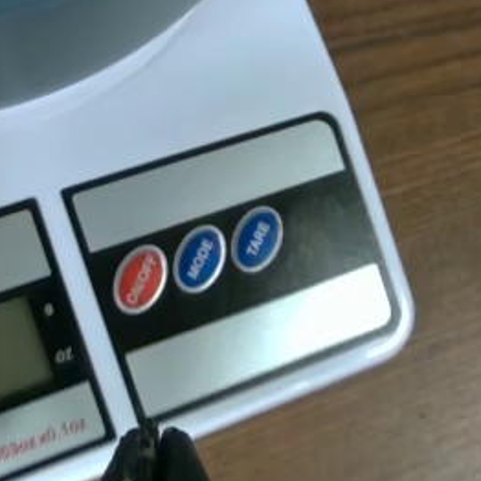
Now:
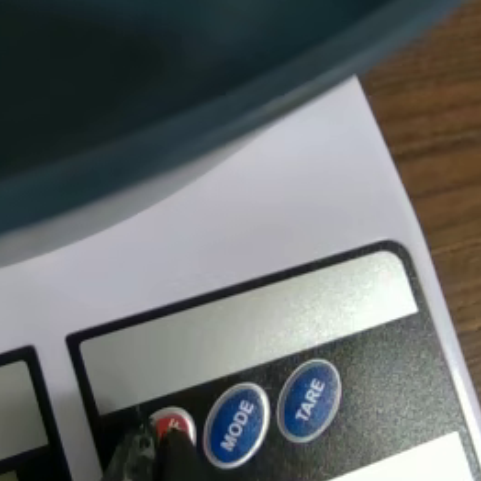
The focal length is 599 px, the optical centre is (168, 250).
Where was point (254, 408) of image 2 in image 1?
[213, 245]
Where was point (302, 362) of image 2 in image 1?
[250, 209]
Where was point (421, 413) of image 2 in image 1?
[347, 249]
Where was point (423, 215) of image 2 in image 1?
[353, 95]
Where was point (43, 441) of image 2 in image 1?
[46, 272]
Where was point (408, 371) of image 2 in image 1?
[337, 215]
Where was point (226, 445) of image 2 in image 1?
[192, 274]
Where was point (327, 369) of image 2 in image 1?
[271, 214]
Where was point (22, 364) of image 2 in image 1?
[27, 212]
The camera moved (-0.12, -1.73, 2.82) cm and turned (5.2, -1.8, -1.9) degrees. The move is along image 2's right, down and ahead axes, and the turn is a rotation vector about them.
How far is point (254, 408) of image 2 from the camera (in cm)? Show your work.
In image 1: (213, 245)
Lens distortion: small
Without the rotation = (213, 245) rotated by (-5.2, 1.8, 1.9) degrees = (231, 301)
Disparity in y = 301 - 408 = -107 px
Pixels from centre = 301 - 250 = 51 px
Depth = (focal length × move down - pixels from centre × move ahead) / disparity = (599 × (-1.73) - 51 × 2.82) / (-107) = (-1036.27 - 143.82) / (-107) = -1180.09 / (-107) = 11.0 cm
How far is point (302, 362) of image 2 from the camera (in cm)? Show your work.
In image 1: (250, 209)
Lens distortion: small
Without the rotation = (250, 209) rotated by (-5.2, 1.8, 1.9) degrees = (270, 266)
Disparity in y = 266 - 362 = -96 px
Pixels from centre = 266 - 250 = 16 px
Depth = (focal length × move down - pixels from centre × move ahead) / disparity = (599 × (-1.73) - 16 × 2.82) / (-96) = (-1036.27 - 45.12) / (-96) = -1081.39 / (-96) = 11.3 cm
